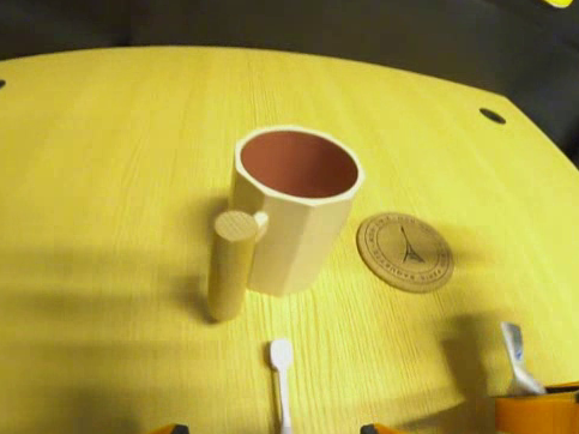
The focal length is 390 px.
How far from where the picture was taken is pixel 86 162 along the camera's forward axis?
0.326 m

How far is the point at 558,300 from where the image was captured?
0.311 meters

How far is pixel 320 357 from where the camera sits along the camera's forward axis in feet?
0.757

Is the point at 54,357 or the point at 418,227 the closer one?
the point at 54,357

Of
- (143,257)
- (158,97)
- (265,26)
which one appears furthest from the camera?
(265,26)

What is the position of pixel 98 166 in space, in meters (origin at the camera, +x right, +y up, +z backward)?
(-0.176, 0.058, -0.325)

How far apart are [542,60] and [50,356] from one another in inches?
36.27

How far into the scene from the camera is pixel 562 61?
0.600 metres

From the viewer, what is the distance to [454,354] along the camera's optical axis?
0.818ft

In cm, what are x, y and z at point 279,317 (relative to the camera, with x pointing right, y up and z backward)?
(-0.6, -7.6, -24.8)

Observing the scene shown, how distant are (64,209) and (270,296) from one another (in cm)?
18.9

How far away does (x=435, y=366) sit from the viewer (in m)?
0.239

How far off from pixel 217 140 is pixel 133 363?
264 millimetres

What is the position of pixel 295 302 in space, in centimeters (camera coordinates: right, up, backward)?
(0.4, -6.7, -25.9)

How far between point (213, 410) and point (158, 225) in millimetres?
163

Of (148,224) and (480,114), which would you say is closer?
(148,224)

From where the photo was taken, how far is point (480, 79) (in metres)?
0.668

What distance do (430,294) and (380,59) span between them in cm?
52.7

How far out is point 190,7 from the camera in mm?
504

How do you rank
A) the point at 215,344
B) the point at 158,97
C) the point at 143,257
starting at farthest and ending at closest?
the point at 158,97 → the point at 143,257 → the point at 215,344

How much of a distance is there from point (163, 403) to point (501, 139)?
611 mm

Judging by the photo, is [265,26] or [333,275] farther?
[265,26]

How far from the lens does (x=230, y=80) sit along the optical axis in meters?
0.498
